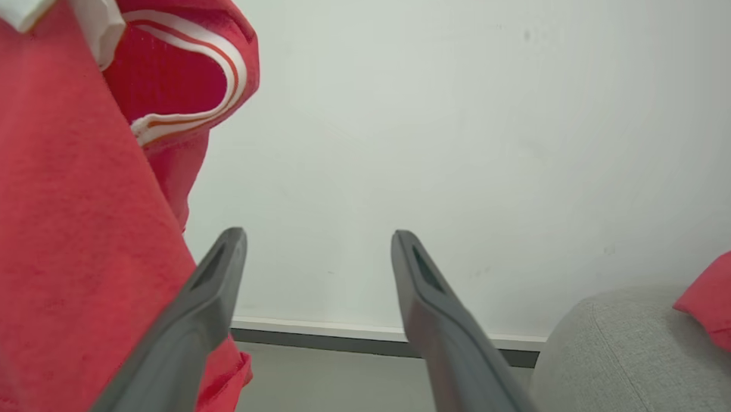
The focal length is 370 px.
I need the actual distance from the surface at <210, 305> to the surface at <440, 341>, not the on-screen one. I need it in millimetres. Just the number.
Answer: 50
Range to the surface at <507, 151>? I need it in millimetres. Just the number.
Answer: 604
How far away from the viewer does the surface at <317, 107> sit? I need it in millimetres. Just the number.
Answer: 622
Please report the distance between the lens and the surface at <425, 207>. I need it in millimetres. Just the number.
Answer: 659
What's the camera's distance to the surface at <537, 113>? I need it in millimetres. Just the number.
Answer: 578
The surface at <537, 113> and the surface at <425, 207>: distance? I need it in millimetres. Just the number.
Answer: 221
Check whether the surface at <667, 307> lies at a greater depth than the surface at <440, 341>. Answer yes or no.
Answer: yes
